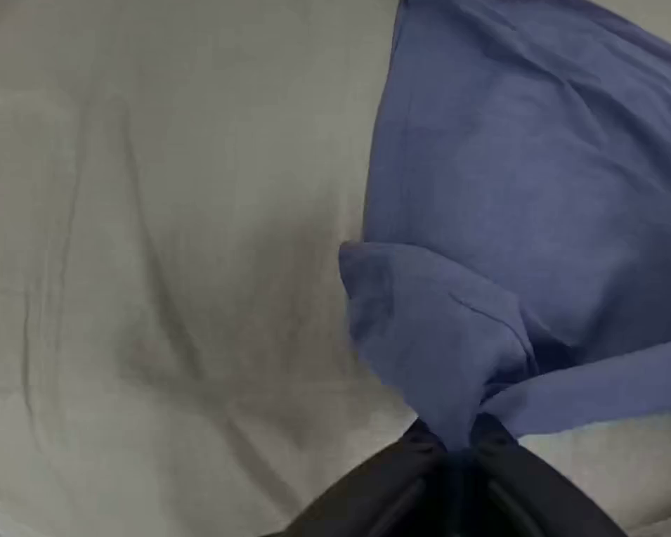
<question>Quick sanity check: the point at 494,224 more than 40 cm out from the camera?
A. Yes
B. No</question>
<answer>B</answer>
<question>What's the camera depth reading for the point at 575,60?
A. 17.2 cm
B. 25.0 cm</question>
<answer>B</answer>
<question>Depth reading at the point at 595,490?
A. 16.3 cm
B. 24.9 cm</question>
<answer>A</answer>
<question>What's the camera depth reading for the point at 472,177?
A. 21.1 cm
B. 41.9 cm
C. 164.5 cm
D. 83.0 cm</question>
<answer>A</answer>
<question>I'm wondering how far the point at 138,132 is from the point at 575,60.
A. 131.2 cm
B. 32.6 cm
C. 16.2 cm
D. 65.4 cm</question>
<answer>B</answer>
